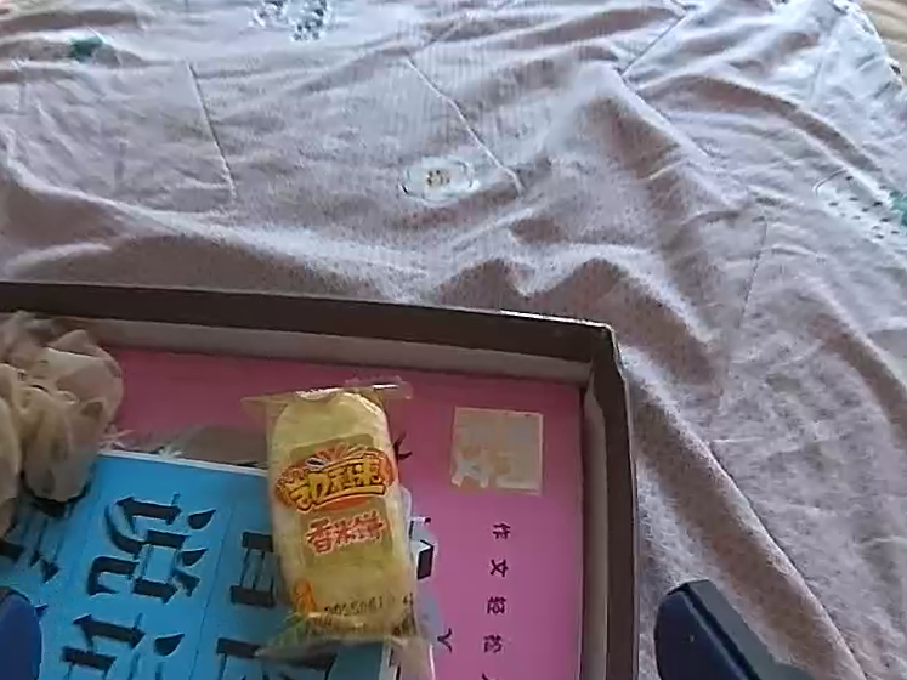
**Question:** What 3D move in camera directions (left/right, up/down, forward/back) takes the tray located at (x=607, y=499) to the position of the snack packet located at (x=336, y=523)? In cm, please.
**Answer:** Left: 8.6 cm, down: 0.4 cm and back: 1.0 cm

**Question:** Is the snack packet over 9 cm wide? Reply YES or NO.
**Answer:** NO

